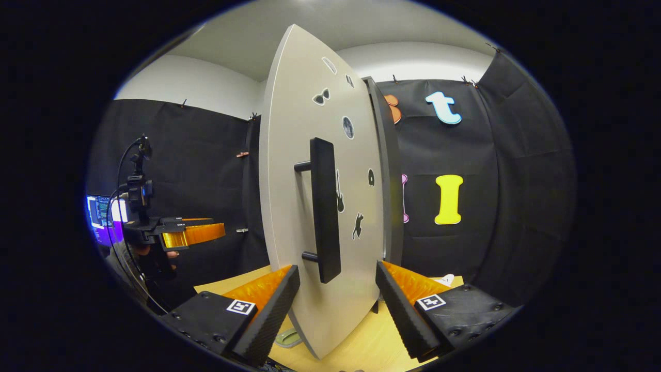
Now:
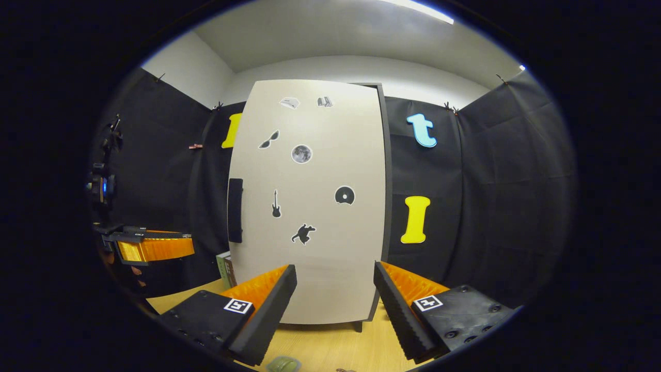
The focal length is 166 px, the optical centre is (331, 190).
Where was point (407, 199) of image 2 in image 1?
[437, 179]
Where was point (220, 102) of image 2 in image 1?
[254, 112]
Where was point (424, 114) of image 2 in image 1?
[442, 91]
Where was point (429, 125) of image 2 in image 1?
[450, 101]
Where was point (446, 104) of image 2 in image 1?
[463, 78]
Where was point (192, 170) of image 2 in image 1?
[243, 174]
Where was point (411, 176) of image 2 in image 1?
[442, 155]
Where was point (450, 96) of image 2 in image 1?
[465, 69]
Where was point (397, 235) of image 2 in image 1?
[429, 217]
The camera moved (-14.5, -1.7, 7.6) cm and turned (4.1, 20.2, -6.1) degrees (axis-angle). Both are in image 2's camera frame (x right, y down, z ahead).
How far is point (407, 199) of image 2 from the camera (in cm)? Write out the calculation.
In image 1: (437, 179)
Lens distortion: too large to triangulate
Depth by eye ≈ 89.1 cm
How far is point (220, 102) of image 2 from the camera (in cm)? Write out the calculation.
In image 1: (254, 112)
Lens distortion: too large to triangulate
Depth by eye ≈ 106.7 cm
